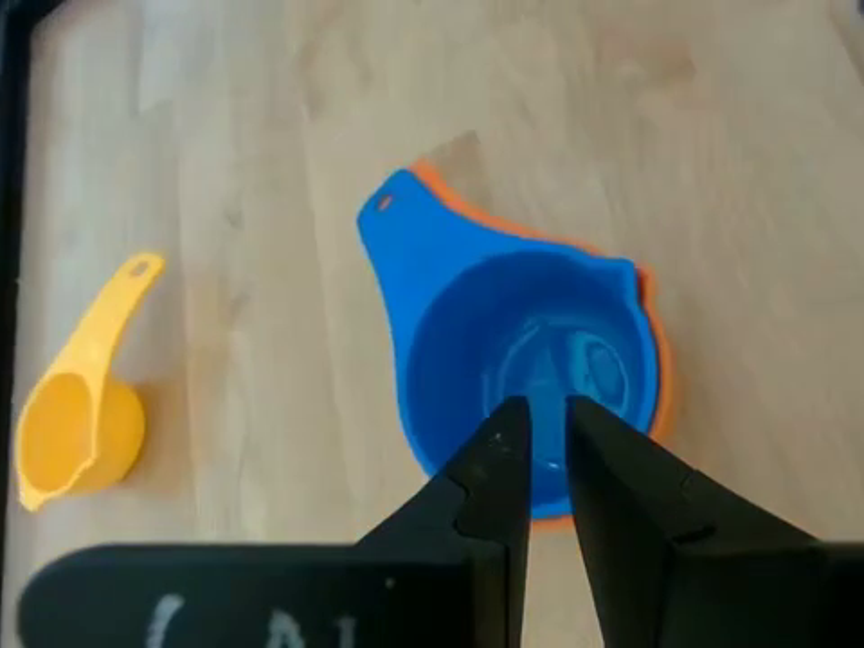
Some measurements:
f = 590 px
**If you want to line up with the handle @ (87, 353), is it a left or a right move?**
Should be left.

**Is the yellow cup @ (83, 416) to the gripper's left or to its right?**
Left, as far as I can tell.

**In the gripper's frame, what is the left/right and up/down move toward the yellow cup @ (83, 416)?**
Move the gripper 23 cm to the left and 9 cm down.

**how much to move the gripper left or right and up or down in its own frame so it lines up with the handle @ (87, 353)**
The alignment correction needed for the handle @ (87, 353) in gripper coordinates is 22 cm to the left and 6 cm down.

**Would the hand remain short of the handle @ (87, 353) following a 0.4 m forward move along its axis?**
no

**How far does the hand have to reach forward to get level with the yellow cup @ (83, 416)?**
It's 18 cm.

